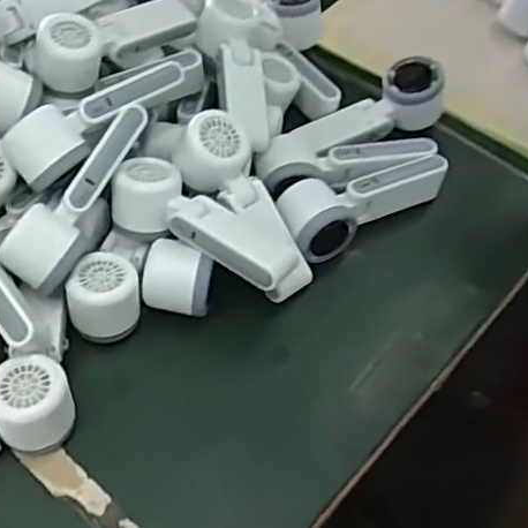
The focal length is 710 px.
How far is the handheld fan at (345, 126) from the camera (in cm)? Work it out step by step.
Opposite edges: (267, 185), (443, 76)
Real span ≈ 20.1 cm
Apparent span = √((443 − 267)² + (185 − 76)²) = 207 px
Depth = focal length × real span ÷ apparent span = 710 × 20.1 ÷ 207 = 68.9 cm
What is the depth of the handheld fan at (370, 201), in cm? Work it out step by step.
Opposite edges: (294, 239), (444, 157)
Real span ≈ 15.3 cm
Apparent span = √((444 − 294)² + (239 − 157)²) = 171 px
Depth = focal length × real span ÷ apparent span = 710 × 15.3 ÷ 171 = 63.5 cm
